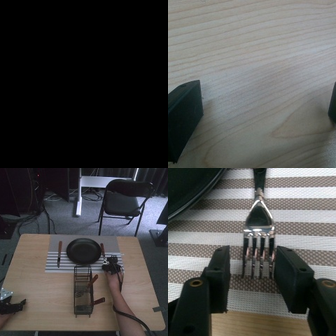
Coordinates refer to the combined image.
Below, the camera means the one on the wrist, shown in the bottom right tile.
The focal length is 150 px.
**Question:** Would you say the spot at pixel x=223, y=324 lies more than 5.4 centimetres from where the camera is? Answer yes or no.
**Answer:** Yes

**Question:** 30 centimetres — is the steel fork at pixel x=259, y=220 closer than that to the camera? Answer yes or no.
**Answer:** Yes

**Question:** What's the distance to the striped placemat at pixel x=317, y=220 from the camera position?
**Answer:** Its depth is about 12.4 centimetres.

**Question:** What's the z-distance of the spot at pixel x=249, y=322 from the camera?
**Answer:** Depth: 10.5 centimetres.

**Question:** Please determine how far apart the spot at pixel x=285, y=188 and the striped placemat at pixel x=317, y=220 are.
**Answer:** Best guess: 4.0 centimetres.

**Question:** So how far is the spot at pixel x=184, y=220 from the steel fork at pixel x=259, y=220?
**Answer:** Looks like 7.0 centimetres.

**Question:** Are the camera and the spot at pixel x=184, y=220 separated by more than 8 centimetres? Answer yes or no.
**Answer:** Yes

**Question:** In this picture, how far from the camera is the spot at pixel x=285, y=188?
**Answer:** 13.6 centimetres from the camera.

